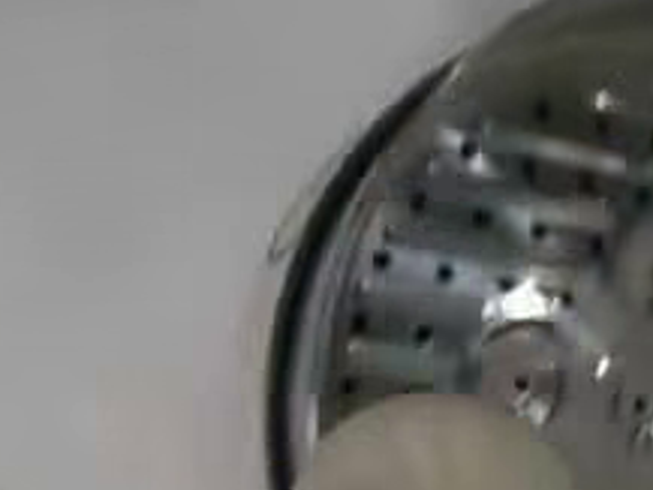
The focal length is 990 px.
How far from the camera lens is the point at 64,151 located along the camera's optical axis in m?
0.478

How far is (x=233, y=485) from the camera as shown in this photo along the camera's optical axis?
48.2 centimetres

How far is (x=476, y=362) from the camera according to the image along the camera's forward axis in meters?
0.360

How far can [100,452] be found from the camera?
469mm

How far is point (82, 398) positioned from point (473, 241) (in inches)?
8.39

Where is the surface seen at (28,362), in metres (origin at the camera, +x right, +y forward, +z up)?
(-0.138, 0.466, -0.055)

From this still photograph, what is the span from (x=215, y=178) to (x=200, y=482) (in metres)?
0.149

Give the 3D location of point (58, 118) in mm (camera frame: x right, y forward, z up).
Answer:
(-125, 479, 58)

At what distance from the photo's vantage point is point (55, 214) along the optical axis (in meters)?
0.475

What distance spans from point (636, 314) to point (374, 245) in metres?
0.110

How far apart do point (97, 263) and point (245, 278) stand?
7.0 centimetres

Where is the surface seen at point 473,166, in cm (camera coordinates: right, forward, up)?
(5.5, 36.6, 2.8)

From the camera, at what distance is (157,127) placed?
1.605 feet

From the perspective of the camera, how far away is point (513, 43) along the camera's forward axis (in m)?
0.300

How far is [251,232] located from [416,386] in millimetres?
168

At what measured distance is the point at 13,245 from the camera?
1.540 feet

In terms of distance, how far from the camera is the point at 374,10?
52.0 centimetres
